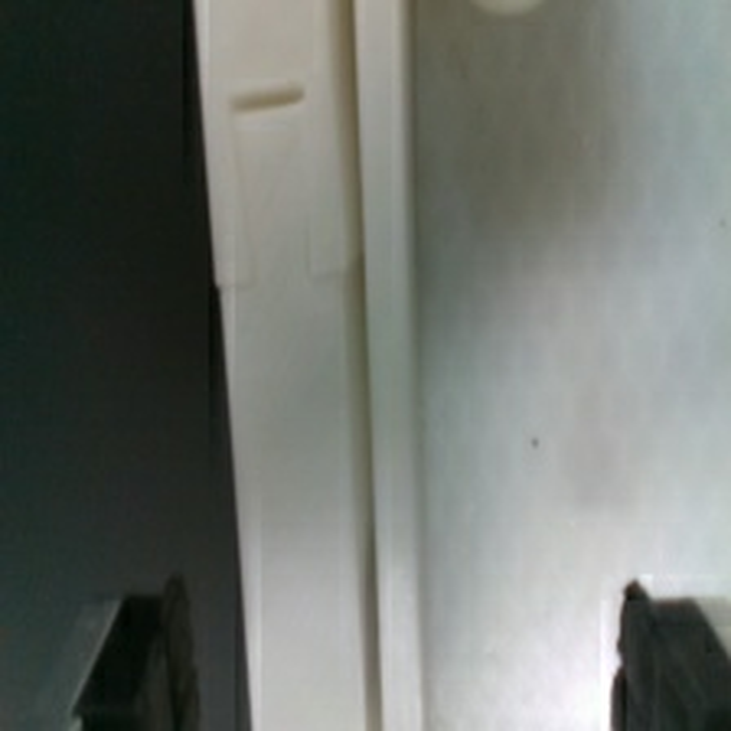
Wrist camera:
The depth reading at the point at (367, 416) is 9 cm.
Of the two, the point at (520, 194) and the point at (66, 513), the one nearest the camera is the point at (520, 194).
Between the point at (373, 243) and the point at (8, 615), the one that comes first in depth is the point at (373, 243).
